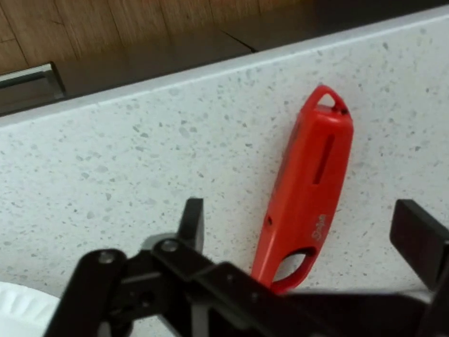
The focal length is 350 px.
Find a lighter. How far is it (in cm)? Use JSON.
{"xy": [312, 181], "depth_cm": 19.6}
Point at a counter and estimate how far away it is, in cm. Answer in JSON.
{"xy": [113, 158], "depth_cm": 20.4}
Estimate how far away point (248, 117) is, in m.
0.204
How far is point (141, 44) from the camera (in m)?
1.061
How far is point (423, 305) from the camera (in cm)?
8.9
